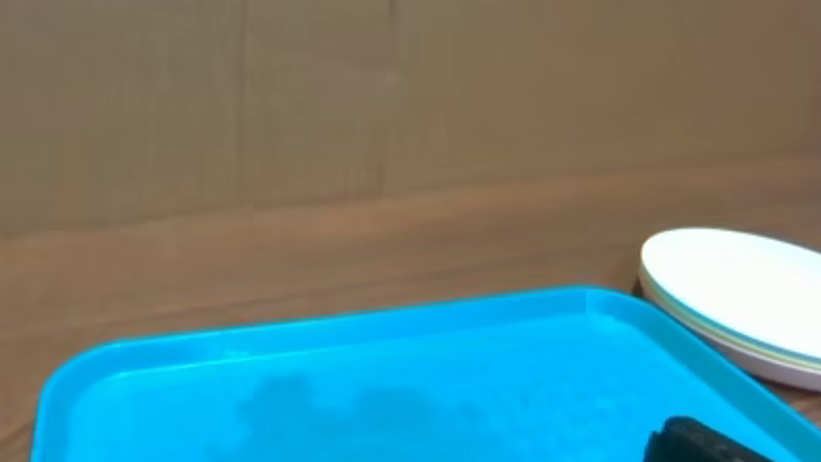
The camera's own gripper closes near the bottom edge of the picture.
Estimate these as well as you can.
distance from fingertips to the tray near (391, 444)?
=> 0.291 m
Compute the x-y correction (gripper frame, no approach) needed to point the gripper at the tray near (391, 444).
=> 0.037 m to the right, 0.205 m down
